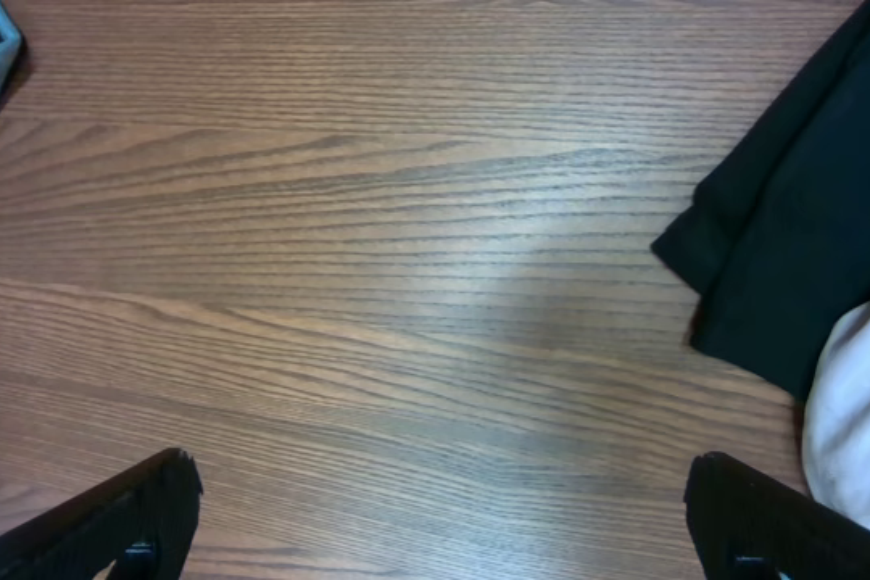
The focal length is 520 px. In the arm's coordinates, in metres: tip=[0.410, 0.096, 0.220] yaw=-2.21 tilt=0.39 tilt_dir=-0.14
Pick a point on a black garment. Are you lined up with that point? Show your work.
Black garment: at (820, 203)
Spot straight below the gripper: (515, 314)
Gap right in the picture ≈ 0.153 m
Gap up in the picture ≈ 0.064 m
Picture right, in the arm's axes = (cos(yaw), sin(yaw)) = (cos(-2.21), sin(-2.21)) = (-0.597, -0.803)
Picture up, in the arm's axes = (-sin(yaw), cos(yaw)) = (0.803, -0.597)
Move = gap right × picture right + gap up × picture up = 0.153 × (-0.597, -0.803) + 0.064 × (0.803, -0.597) = (-0.040, -0.161) m
Target = tip + move = (0.410, 0.096) + (-0.040, -0.161) = (0.370, -0.065) m
Length of the move = √((-0.040)² + (-0.161)²) = 0.166 m
Lined up (within 0.02 m)? 0.166 ≥ 0.02, so no
